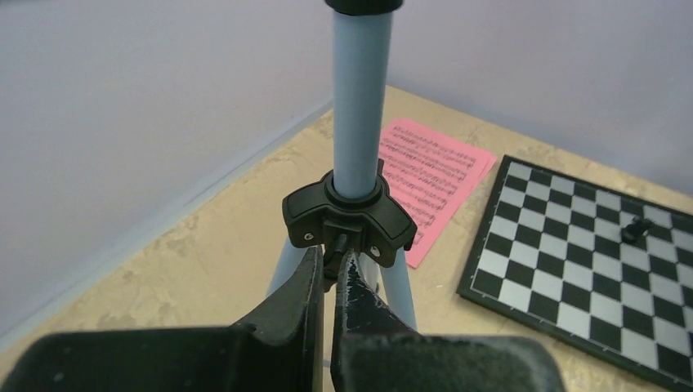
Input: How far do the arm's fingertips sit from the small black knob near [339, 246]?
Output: 7 mm.
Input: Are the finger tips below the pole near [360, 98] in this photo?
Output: Yes.
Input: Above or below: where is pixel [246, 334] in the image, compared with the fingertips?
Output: Below.
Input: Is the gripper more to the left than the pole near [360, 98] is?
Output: Yes.
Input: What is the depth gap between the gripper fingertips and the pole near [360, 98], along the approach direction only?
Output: 25 mm.
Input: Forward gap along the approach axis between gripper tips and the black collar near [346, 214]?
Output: 17 mm.
